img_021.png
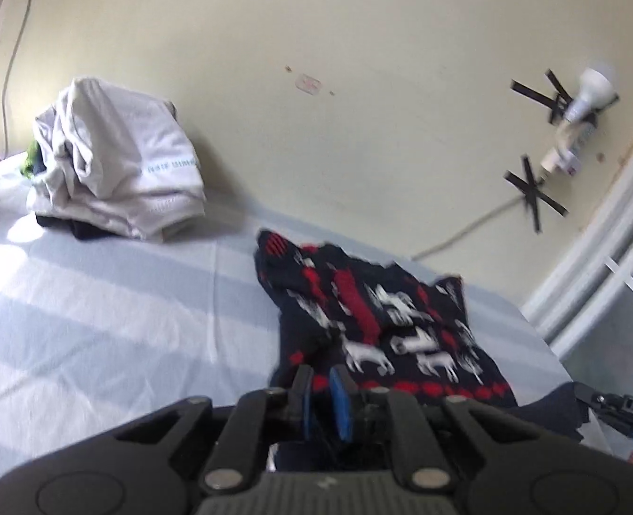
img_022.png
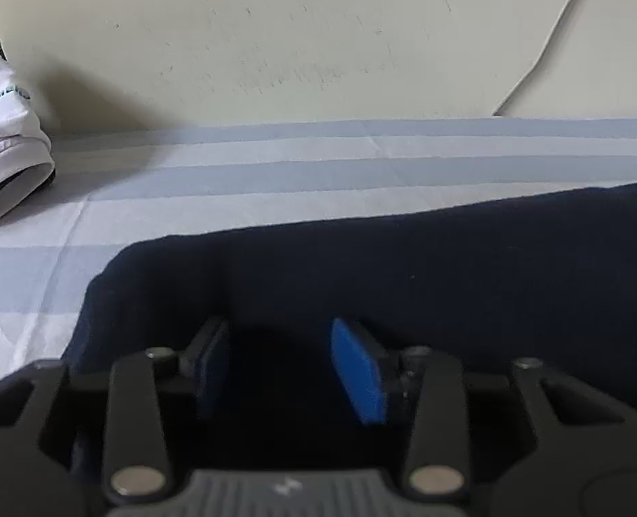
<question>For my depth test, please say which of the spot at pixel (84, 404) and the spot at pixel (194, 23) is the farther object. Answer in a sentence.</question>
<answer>The spot at pixel (194, 23) is farther.</answer>
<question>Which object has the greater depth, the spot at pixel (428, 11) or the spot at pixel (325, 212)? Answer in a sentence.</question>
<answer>The spot at pixel (428, 11) sits farther back.</answer>
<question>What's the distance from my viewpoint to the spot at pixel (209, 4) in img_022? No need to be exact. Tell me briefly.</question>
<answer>Somewhere near 42 cm.</answer>
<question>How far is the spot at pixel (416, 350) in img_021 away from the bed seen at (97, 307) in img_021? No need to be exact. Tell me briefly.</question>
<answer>34 cm or so.</answer>
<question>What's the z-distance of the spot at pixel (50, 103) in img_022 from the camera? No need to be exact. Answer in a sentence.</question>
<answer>The spot at pixel (50, 103) in img_022 sits about 44 cm away.</answer>
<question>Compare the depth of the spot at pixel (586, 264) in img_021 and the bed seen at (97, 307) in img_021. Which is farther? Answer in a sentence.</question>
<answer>The spot at pixel (586, 264) in img_021 is the farther one.</answer>
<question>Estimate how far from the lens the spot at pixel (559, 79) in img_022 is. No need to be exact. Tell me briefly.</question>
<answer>Depth: 49 cm.</answer>
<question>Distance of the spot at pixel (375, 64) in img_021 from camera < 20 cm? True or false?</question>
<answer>False.</answer>
